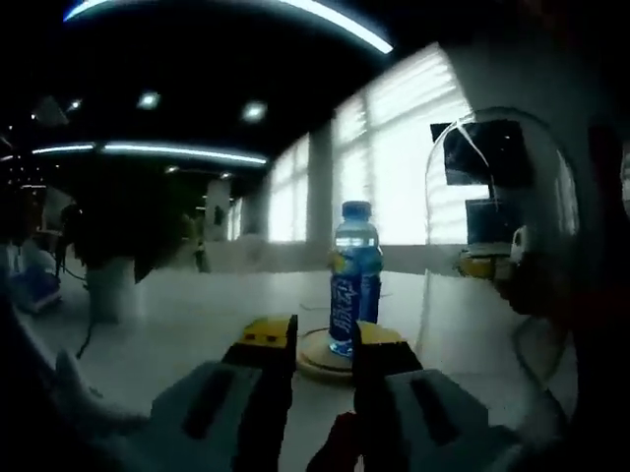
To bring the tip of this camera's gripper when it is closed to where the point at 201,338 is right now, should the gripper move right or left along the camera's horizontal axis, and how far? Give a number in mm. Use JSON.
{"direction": "left", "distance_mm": 198}

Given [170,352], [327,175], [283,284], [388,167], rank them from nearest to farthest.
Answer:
[170,352] < [283,284] < [388,167] < [327,175]

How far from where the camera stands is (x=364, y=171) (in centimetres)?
221.1

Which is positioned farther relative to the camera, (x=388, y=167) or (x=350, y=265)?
(x=388, y=167)

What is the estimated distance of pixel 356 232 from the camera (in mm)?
261

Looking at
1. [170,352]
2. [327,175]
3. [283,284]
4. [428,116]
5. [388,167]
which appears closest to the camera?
[170,352]

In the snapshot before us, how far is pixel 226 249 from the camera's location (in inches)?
54.13

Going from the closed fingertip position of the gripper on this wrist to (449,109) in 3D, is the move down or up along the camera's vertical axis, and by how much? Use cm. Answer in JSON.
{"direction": "up", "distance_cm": 102.8}

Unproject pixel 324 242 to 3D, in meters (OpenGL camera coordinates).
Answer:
(0.060, -0.210, -2.769)

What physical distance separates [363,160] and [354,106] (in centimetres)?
84.6

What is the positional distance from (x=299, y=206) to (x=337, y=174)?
1.028 metres

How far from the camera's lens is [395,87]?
1784 millimetres

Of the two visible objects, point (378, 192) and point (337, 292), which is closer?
point (337, 292)

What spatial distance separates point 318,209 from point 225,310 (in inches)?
100.68

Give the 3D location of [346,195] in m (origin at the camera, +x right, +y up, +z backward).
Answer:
(0.314, 0.378, -2.470)

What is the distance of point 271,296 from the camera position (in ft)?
2.056

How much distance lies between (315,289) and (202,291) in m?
0.409

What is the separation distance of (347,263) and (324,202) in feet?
8.572

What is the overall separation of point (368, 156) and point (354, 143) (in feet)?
1.111

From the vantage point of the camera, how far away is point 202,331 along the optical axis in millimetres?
299

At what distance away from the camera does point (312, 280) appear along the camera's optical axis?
3.096ft

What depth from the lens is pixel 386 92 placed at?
74.93 inches

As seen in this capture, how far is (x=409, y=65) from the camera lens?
1.571m

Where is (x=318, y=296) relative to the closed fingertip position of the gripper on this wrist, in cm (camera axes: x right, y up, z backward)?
(-0.2, -17.5, -52.0)

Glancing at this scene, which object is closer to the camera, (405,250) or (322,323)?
(322,323)

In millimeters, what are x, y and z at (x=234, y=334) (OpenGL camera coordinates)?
(-153, -195, -315)

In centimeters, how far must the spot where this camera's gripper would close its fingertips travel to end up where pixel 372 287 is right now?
15.0
